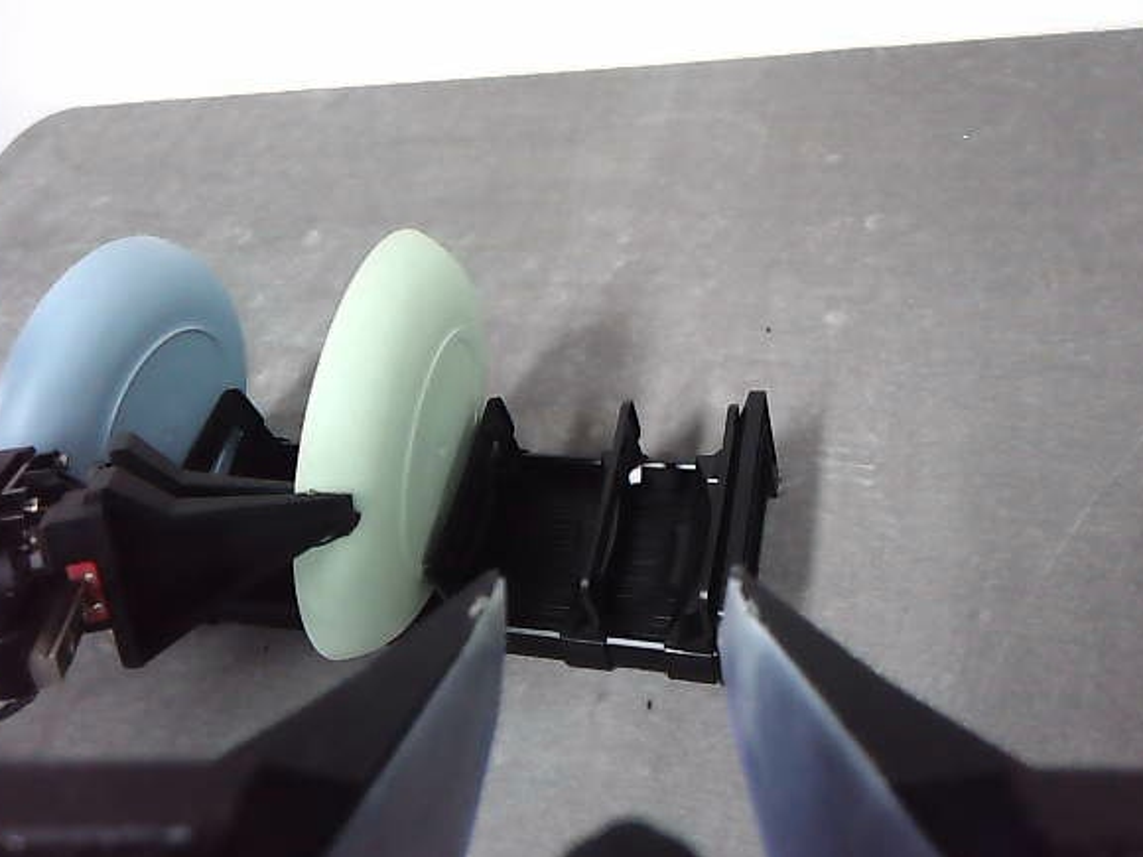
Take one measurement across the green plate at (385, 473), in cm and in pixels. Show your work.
Real size ≈ 17.7 cm
Opposite edges: (326, 657), (438, 245)
Apparent size = √((438 - 326)² + (657 - 245)²) = 427 px
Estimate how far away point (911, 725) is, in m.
0.087
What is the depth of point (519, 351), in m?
0.587
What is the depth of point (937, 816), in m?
0.067
